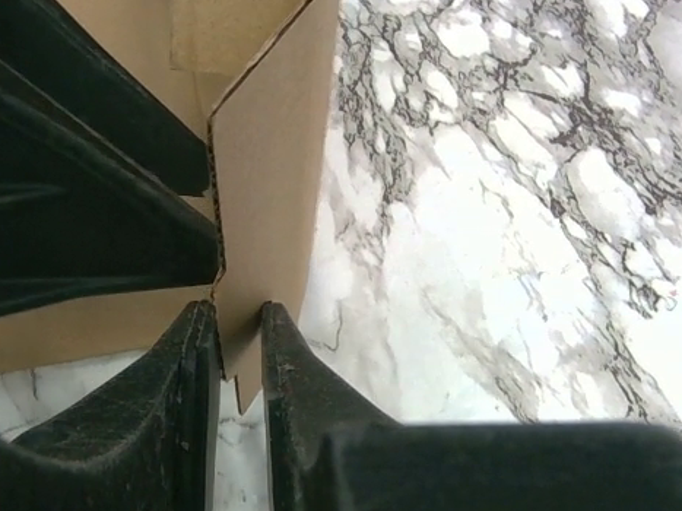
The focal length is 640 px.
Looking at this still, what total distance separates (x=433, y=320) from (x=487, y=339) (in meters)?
0.018

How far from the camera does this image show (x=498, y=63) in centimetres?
27.3

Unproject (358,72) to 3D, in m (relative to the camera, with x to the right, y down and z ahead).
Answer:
(0.007, -0.077, 0.266)

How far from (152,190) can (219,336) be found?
3.8 centimetres

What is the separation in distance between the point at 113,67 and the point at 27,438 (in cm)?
9.2

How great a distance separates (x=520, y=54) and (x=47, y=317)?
0.216m

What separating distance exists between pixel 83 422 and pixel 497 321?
161 millimetres

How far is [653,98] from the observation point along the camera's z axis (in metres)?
0.268

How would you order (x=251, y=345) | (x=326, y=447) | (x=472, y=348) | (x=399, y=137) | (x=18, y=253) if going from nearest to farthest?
(x=326, y=447) → (x=18, y=253) → (x=251, y=345) → (x=472, y=348) → (x=399, y=137)

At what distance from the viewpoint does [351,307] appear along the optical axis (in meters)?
0.213

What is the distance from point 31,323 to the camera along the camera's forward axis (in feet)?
0.647

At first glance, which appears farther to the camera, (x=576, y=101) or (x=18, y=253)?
(x=576, y=101)

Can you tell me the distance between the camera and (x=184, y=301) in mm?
208

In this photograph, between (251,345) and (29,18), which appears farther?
(251,345)

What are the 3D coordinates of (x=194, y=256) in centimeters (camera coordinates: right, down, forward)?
(-3.0, 0.0, 12.7)

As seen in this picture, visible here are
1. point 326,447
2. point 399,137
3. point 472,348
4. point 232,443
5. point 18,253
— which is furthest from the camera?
point 399,137

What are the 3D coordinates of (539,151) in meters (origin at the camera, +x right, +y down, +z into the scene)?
(0.075, -0.040, 0.252)

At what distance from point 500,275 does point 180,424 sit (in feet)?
0.516

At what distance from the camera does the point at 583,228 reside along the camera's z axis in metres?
0.235

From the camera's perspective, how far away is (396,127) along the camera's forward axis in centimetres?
25.3

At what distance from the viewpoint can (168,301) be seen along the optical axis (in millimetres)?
206

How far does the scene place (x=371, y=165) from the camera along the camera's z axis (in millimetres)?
243

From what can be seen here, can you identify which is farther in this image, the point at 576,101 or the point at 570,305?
the point at 576,101
